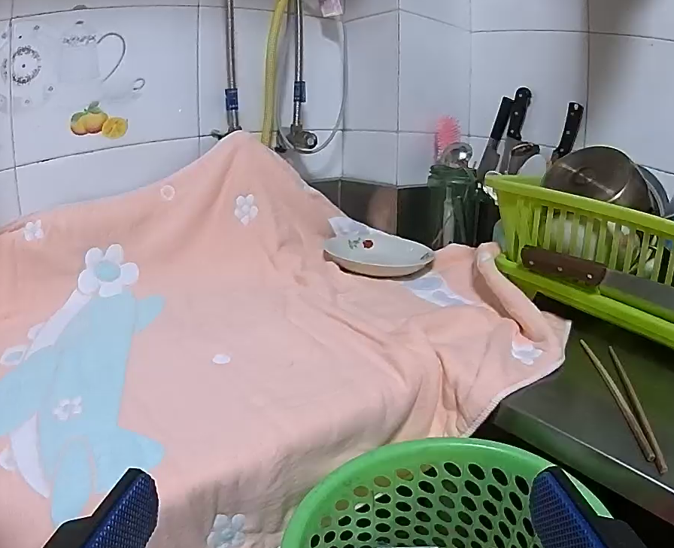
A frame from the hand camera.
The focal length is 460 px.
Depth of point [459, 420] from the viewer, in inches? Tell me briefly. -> 16.8 inches.
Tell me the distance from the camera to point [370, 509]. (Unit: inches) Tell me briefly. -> Around 14.9 inches.
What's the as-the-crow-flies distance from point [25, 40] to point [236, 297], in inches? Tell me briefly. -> Just about 21.3 inches.
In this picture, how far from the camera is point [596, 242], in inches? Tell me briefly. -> Approximately 20.1 inches.
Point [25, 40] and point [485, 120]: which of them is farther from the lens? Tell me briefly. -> Farther: point [485, 120]
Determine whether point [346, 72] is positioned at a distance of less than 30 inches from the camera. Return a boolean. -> False
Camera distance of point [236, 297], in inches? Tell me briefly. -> Roughly 24.7 inches from the viewpoint.
